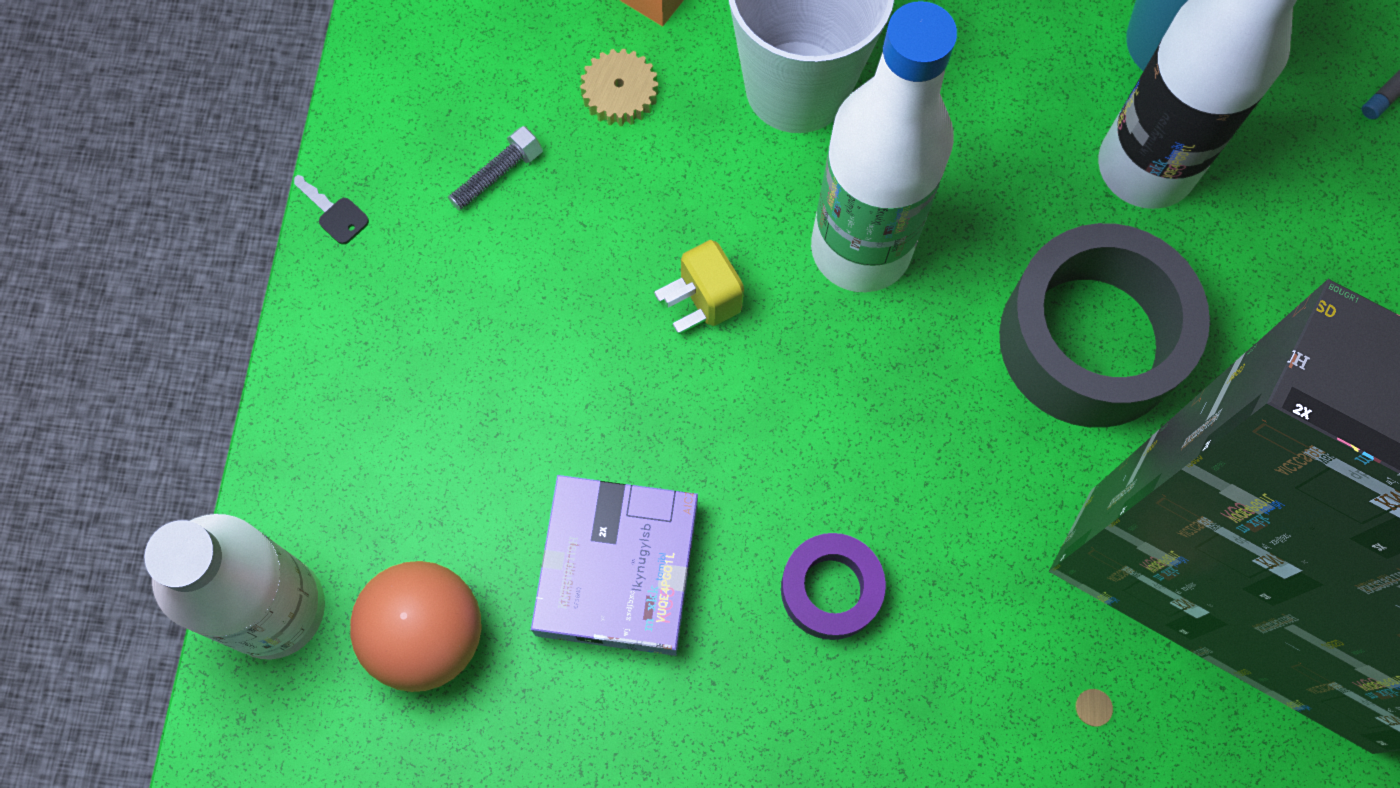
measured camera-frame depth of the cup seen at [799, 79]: 0.78 m.
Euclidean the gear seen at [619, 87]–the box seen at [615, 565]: 0.29 m.
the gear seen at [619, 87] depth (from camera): 0.86 m.
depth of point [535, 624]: 0.75 m.
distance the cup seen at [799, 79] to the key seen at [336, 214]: 0.28 m.
